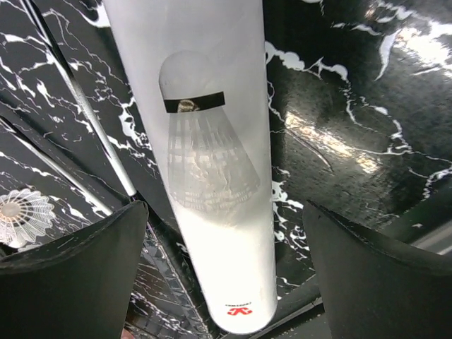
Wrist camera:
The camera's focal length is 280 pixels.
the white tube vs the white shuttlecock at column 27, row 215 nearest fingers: the white tube
